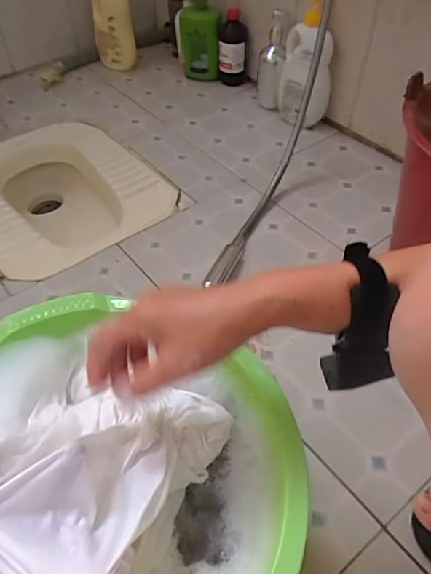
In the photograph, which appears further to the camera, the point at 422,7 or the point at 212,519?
the point at 422,7

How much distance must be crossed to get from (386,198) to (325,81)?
332 millimetres

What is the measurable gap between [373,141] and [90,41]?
2.927ft

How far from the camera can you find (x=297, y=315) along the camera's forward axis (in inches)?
13.21

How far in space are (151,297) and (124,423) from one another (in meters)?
0.14

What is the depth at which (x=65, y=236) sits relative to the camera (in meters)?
1.15

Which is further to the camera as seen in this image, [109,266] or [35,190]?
[35,190]

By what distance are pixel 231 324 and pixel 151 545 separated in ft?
0.69

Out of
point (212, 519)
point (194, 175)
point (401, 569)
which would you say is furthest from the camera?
point (194, 175)

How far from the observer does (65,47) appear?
51.40 inches

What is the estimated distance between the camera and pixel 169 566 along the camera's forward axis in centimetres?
37.9

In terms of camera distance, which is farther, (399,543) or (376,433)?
(376,433)

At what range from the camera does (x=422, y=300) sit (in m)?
0.21

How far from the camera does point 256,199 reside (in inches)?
35.15

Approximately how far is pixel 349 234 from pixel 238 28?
63.4cm

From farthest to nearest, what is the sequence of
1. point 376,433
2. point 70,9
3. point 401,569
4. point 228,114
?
point 70,9
point 228,114
point 376,433
point 401,569

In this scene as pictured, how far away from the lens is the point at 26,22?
120.4cm

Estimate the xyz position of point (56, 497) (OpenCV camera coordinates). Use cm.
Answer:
(-10.5, 13.9, 29.8)

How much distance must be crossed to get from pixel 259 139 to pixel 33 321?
2.400 feet

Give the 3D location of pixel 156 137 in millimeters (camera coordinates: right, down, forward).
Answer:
(-134, -341, 1033)

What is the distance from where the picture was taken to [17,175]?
105.4 cm

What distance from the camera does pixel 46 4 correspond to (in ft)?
3.96

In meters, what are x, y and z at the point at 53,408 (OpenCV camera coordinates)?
(-0.165, 0.124, 0.461)
